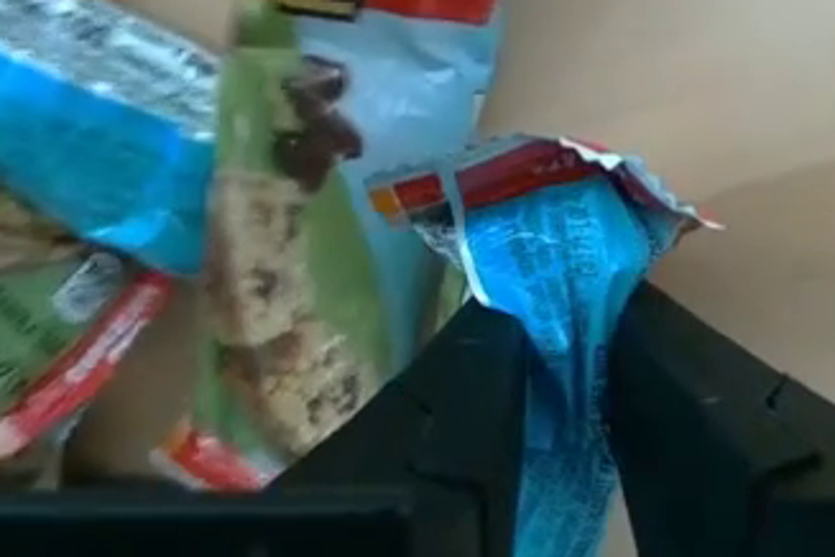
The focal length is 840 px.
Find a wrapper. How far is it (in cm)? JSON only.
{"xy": [366, 31], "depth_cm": 10.4}
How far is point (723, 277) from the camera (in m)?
0.119
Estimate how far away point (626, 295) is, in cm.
9.5
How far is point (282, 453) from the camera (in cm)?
12.5
